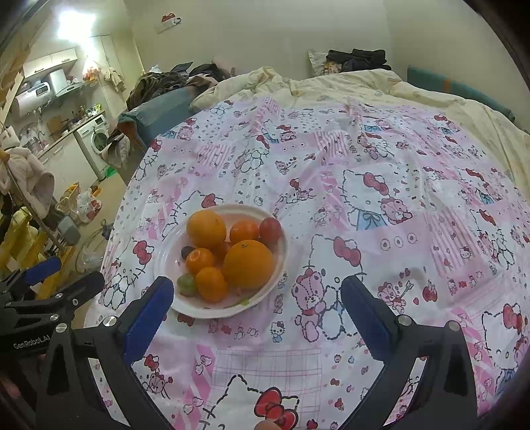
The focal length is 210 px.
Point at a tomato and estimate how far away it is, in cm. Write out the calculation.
Pixel: (269, 227)
Opposite edges: (269, 217), (272, 244)
Apparent size = sqrt((272 - 269)^2 + (244 - 217)^2) = 27 px
Real size ≈ 3.7 cm
Distance = focal length * real size / apparent size = 210 * 3.7 / 27 = 28.8 cm
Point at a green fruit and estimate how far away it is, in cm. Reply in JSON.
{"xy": [186, 285], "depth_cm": 24.5}
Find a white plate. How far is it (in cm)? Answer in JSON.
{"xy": [170, 265], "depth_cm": 29.0}
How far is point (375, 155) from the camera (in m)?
0.36
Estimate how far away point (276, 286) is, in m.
0.25
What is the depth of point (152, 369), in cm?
17.9
